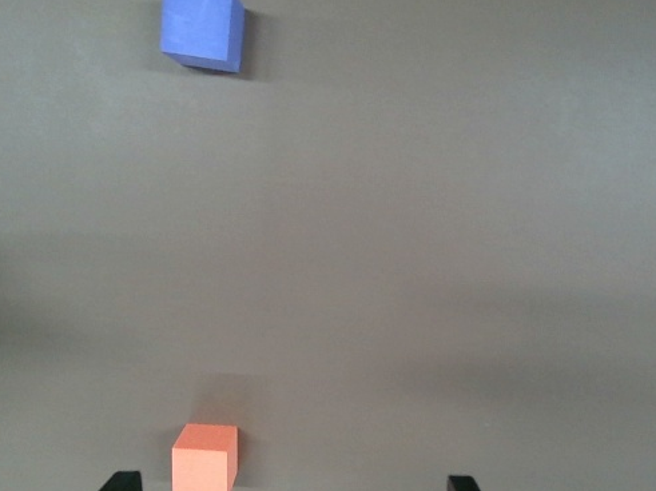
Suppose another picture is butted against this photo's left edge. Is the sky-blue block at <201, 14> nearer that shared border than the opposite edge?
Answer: yes
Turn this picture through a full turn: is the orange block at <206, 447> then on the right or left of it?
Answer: left
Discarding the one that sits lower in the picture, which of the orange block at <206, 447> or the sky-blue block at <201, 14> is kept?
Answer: the sky-blue block
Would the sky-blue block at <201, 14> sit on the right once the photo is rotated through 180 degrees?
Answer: yes
